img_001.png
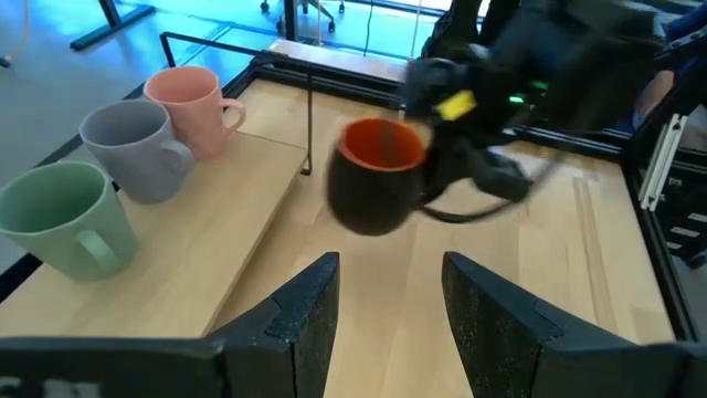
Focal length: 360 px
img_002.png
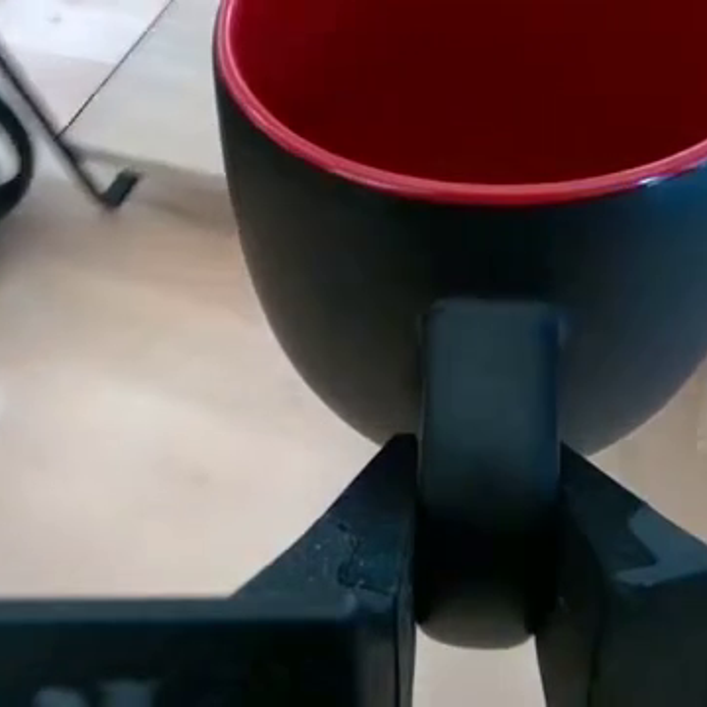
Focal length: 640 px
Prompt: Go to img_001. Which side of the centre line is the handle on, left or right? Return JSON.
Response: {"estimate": "left"}

